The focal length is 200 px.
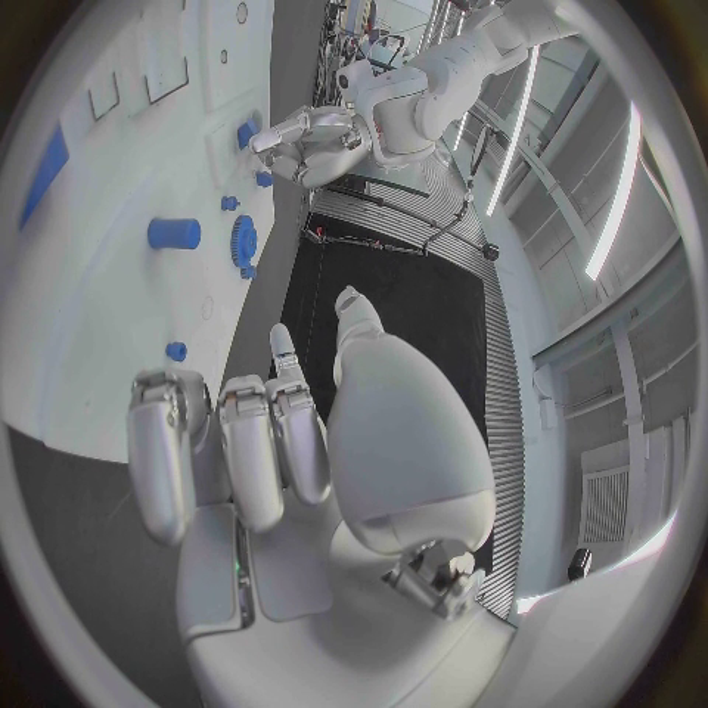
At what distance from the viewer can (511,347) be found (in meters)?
1.32

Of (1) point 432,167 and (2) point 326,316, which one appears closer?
(2) point 326,316

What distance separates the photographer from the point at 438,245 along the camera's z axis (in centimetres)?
132.9

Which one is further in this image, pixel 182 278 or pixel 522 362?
pixel 522 362

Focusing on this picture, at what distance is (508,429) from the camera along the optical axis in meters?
1.12

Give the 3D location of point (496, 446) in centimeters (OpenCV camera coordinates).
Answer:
(100.6, 49.9, 106.7)

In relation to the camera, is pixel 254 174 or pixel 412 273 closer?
pixel 254 174

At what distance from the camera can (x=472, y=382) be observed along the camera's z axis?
1.08m

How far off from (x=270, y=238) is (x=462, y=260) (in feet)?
5.01

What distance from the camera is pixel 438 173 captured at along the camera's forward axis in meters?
2.14

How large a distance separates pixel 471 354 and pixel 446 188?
78.22 inches

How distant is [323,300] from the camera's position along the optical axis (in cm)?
97.7

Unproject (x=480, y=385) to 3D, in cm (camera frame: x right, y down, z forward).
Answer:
(84.1, 16.1, 109.1)

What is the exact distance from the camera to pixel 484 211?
211.5 cm

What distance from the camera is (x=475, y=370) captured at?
110.3cm

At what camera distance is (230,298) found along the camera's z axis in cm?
25.5

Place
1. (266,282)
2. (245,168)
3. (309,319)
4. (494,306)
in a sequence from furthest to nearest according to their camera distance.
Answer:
(494,306), (309,319), (266,282), (245,168)

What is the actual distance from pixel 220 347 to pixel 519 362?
2.07m

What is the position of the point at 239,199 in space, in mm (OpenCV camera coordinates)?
(-145, -166, 213)

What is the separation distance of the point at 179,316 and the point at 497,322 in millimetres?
1833

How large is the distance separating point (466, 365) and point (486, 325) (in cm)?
35.9

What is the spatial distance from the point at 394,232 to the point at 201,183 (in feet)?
3.85

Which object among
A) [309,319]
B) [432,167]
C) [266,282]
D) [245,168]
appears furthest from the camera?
[432,167]
